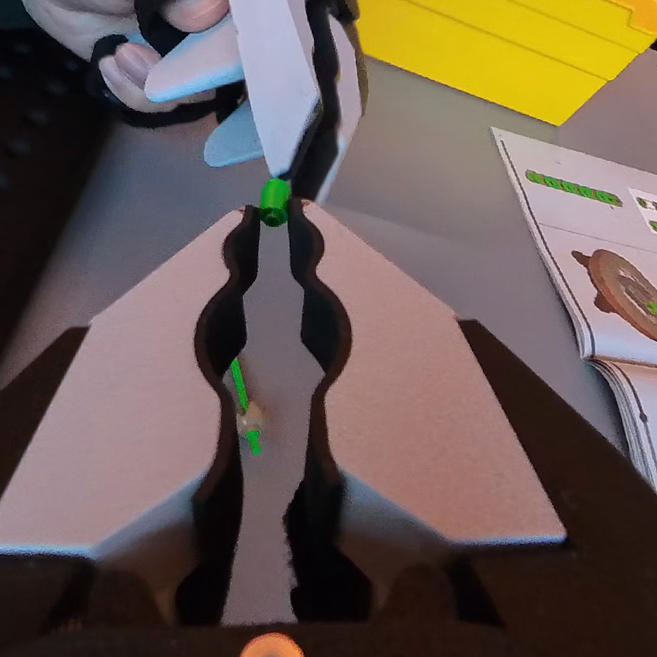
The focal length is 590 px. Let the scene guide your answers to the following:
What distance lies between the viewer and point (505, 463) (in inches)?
3.03

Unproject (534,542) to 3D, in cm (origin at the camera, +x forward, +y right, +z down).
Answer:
(7.0, 2.2, 2.2)

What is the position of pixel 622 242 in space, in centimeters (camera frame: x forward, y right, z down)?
(41.1, 19.5, -6.2)

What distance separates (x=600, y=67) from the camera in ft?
1.385

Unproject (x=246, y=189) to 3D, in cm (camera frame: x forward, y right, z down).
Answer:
(29.9, -4.4, -7.5)

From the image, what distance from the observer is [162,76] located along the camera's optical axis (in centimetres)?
18.3

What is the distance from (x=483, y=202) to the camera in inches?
14.85

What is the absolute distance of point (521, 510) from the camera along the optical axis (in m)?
0.072

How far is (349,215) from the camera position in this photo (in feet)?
1.045

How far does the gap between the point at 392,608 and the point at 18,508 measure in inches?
1.67

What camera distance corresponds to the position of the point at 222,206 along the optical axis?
285 mm

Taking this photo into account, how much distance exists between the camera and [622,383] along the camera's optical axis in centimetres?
30.7

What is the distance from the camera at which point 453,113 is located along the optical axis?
42.3cm
